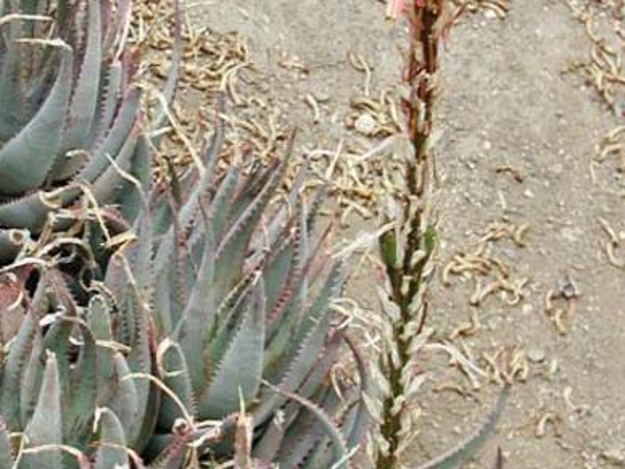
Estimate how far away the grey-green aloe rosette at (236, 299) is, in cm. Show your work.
Edges: (259, 165), (259, 420)
Physical span ≈ 31.8 cm
Span in pixels = 420 - 165 = 255 px
Focal length ≈ 1750 px
Distance = focal length · physical span / span in pixels = 1750 · 31.8 / 255 = 218.2 cm
